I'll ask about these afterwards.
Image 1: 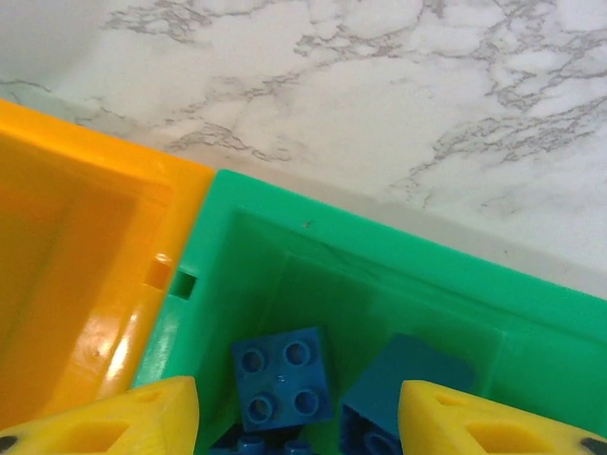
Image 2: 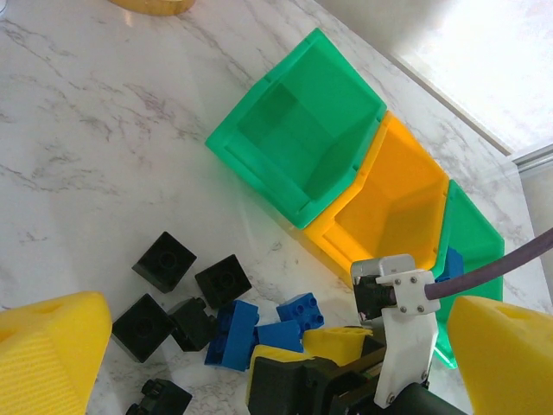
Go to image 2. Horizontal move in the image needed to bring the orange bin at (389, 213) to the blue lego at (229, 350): left.
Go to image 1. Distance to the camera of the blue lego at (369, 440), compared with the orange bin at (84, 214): closer.
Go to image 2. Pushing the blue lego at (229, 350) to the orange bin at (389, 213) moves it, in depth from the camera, farther
